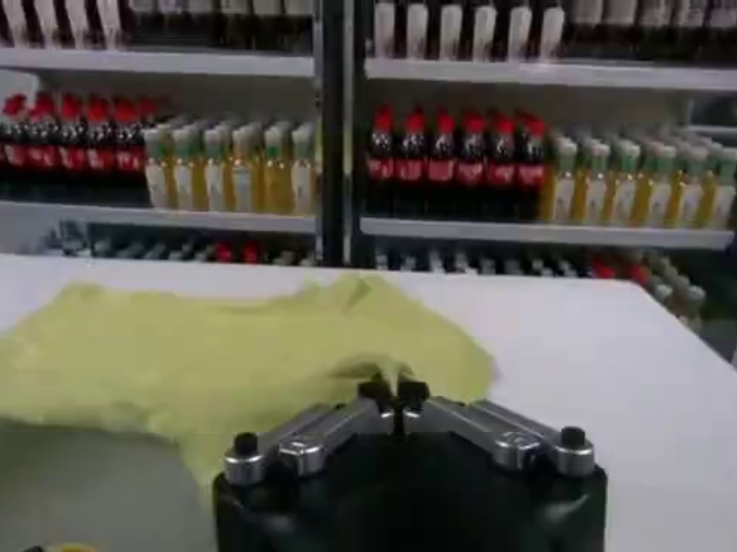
> How far is the T-shirt @ column 164, row 360 from where the picture was taken?
Its depth is about 49 centimeters.
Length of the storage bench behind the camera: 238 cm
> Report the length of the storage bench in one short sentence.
The storage bench is 238 cm long.
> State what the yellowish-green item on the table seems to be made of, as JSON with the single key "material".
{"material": "fabric"}
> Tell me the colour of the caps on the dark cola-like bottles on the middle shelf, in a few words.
Bright red
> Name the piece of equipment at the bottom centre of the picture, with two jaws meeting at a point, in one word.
Gripper
> Looking at this photo, is the point at column 544, row 201 farther from the camera than the point at column 99, row 80?
No.
> So how far away from us is the point at column 400, row 81 in this picture?
That's 136 centimeters.
